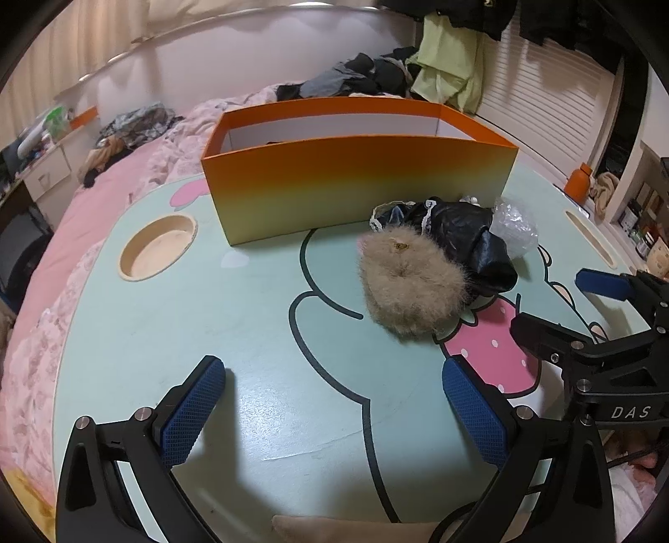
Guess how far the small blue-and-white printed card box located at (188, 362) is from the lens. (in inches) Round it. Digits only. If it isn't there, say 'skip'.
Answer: skip
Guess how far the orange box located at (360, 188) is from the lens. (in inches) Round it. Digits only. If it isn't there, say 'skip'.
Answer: 6
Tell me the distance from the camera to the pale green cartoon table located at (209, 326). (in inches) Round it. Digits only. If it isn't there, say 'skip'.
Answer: 5
